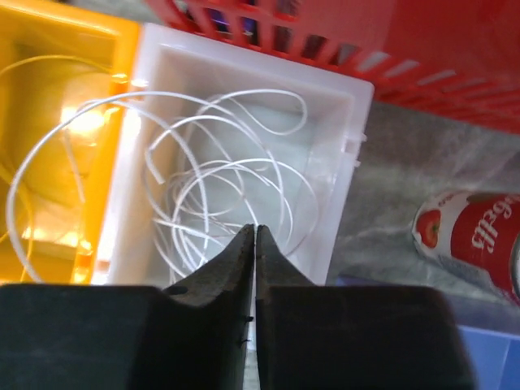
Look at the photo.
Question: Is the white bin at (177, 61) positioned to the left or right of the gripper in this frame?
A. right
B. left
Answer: B. left

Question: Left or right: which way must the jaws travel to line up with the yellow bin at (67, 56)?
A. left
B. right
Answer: A. left

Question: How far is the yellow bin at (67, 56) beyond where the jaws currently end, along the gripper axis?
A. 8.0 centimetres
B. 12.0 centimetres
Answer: B. 12.0 centimetres

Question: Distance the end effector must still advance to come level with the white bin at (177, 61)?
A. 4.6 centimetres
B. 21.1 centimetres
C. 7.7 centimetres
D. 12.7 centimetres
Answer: C. 7.7 centimetres

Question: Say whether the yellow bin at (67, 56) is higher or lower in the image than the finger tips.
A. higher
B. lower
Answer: A. higher

